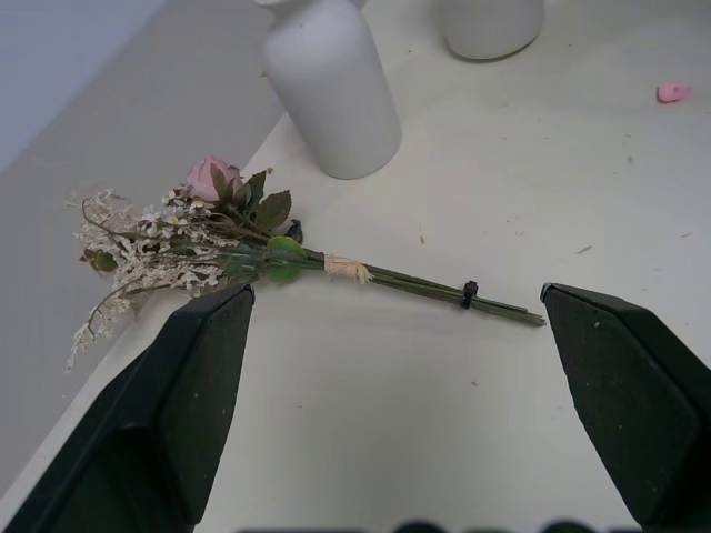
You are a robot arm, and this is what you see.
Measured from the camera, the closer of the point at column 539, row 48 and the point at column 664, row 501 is the point at column 664, row 501.
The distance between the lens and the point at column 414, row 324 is 272 mm.
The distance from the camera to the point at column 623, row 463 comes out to 75 mm.
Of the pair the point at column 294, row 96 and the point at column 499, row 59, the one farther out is the point at column 499, row 59.
